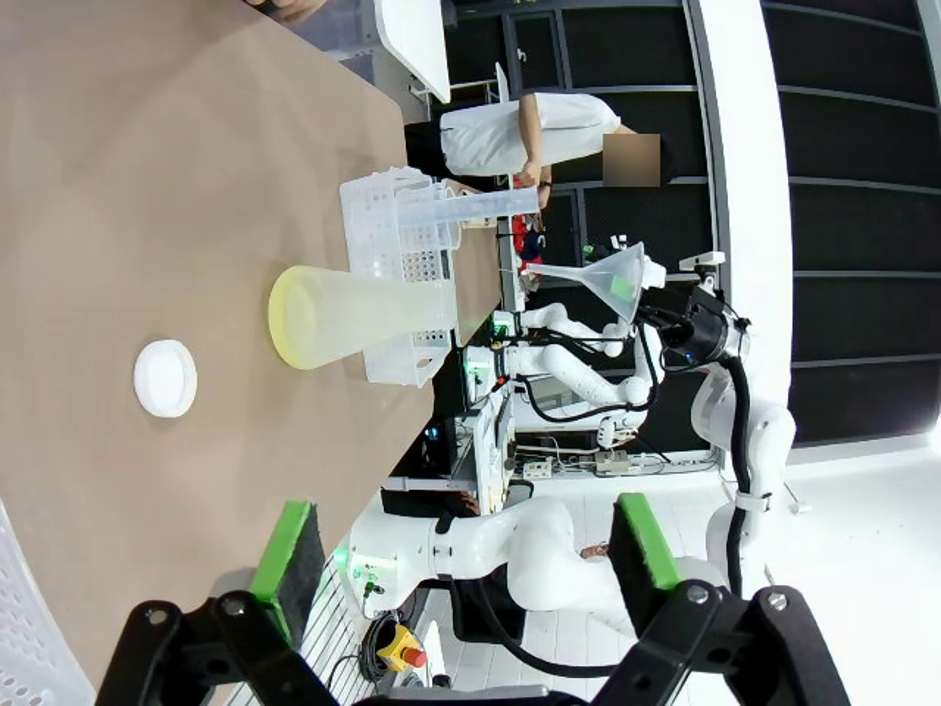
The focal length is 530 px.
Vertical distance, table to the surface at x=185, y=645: 19.2cm
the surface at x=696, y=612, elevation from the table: 29.8cm
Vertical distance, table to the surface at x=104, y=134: 0.0cm
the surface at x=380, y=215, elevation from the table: 5.3cm
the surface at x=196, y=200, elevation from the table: 0.0cm
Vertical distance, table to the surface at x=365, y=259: 2.6cm
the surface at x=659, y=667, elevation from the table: 28.8cm
